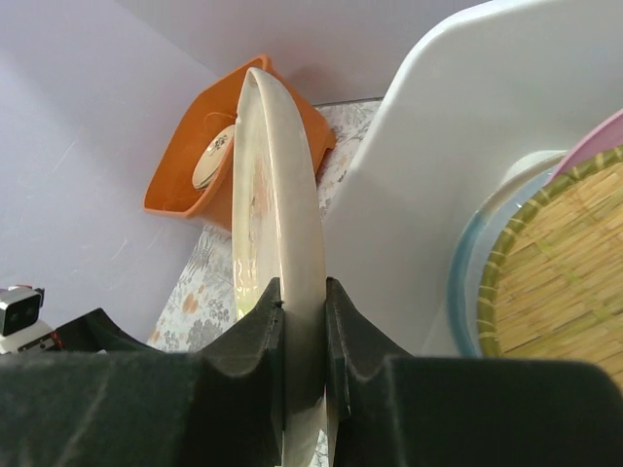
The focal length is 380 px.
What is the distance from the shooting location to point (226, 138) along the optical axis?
82.1 cm

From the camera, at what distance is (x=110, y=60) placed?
79.3cm

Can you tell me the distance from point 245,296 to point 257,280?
2.4cm

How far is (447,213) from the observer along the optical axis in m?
0.328

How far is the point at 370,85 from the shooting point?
0.589 meters

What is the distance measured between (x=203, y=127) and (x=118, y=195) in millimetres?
246

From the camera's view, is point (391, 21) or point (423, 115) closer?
point (423, 115)

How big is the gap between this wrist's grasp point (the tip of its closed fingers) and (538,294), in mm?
135

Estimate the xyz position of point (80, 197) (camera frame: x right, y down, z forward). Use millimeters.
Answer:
(-501, -86, 821)

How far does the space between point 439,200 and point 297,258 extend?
0.780 ft

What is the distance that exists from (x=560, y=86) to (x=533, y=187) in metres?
0.075

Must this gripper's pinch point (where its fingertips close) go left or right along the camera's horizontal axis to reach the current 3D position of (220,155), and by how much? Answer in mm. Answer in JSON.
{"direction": "left", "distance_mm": 187}

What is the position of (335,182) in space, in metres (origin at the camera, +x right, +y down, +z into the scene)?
(0.037, -0.086, 0.596)

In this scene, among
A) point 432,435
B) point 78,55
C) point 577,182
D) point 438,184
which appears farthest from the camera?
point 78,55

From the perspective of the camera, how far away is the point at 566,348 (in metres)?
0.186

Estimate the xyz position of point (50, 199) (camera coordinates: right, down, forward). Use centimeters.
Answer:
(-54.9, -7.9, 79.3)

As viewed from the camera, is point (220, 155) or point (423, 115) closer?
point (423, 115)

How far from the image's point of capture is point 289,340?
108 mm

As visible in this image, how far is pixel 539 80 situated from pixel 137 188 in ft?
2.708

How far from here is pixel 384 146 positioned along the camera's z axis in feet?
0.927

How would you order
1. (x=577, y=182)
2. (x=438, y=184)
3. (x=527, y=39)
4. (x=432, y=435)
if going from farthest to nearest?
(x=438, y=184) → (x=527, y=39) → (x=577, y=182) → (x=432, y=435)

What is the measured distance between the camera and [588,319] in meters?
0.185

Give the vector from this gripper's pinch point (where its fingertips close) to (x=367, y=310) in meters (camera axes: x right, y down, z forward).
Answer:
(0.046, 0.039, 0.157)

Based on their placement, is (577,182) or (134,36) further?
(134,36)

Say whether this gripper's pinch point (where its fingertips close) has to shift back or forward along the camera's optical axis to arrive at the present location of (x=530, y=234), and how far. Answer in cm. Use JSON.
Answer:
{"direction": "forward", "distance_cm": 6.7}

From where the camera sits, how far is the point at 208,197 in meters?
0.506

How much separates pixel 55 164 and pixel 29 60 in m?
0.198
